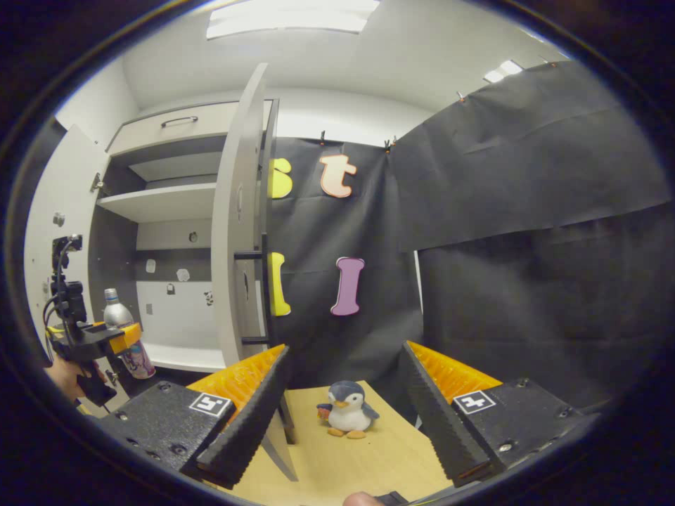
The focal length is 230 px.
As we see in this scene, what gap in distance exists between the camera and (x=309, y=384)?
88.3cm

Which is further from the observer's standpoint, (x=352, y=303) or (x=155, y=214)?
(x=352, y=303)

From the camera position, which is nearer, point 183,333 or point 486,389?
point 486,389

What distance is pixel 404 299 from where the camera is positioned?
1002mm

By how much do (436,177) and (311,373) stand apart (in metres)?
1.100

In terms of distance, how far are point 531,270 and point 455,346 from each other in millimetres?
430

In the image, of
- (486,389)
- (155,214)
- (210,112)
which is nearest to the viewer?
(486,389)

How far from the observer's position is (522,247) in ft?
1.650

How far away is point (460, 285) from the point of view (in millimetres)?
694

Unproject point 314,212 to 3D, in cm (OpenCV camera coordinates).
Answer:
(-10.2, -20.5, 98.6)

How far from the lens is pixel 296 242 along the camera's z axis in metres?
0.953

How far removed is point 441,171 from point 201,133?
0.812 meters

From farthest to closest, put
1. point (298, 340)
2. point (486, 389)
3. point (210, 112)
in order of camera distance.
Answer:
point (298, 340) → point (210, 112) → point (486, 389)

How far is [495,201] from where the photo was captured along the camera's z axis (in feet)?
1.747

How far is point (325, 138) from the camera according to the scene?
43.68 inches

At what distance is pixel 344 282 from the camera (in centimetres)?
97.2

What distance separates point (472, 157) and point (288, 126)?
0.983 m

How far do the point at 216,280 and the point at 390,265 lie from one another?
36.16 inches

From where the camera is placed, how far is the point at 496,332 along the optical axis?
557mm

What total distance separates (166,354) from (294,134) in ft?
4.154

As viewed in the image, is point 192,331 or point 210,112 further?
point 192,331

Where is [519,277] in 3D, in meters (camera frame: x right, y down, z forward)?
(0.551, 0.082, 0.512)

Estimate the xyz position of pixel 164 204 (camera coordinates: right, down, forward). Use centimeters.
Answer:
(-43.7, -14.1, 43.4)
